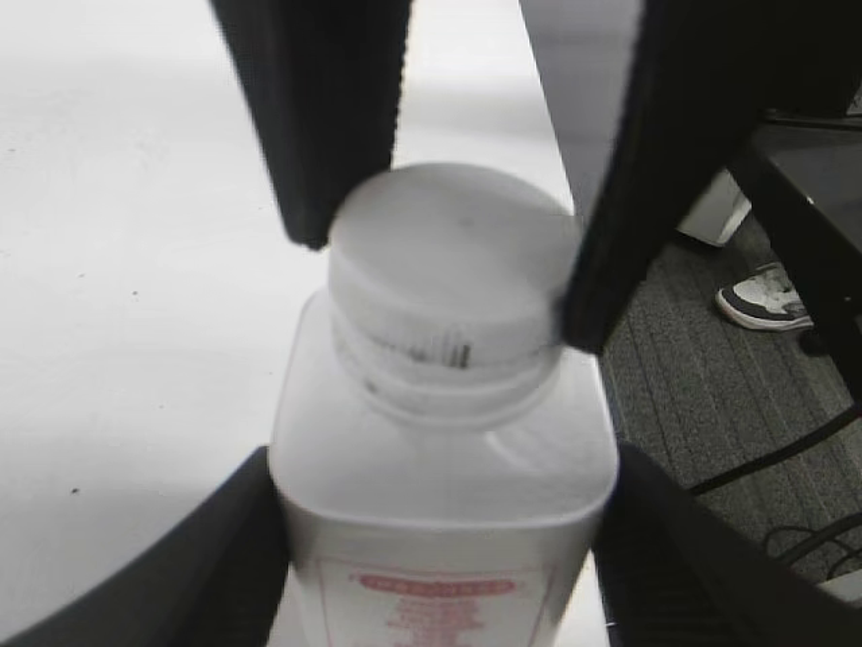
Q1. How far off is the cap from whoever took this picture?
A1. I'd say 3.7 in.

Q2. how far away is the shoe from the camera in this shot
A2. 47.8 in or so.

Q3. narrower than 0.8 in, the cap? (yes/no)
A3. no

